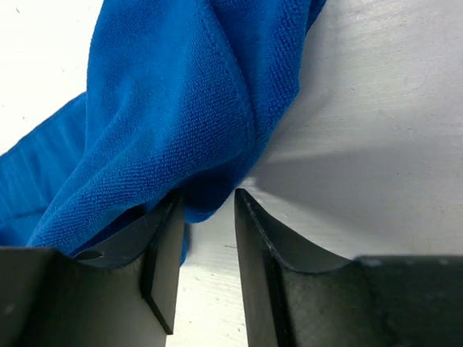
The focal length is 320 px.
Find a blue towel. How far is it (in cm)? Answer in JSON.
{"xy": [199, 39], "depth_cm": 11.1}
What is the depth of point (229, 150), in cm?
11.8
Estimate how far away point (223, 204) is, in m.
0.173
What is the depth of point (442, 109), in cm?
10.3
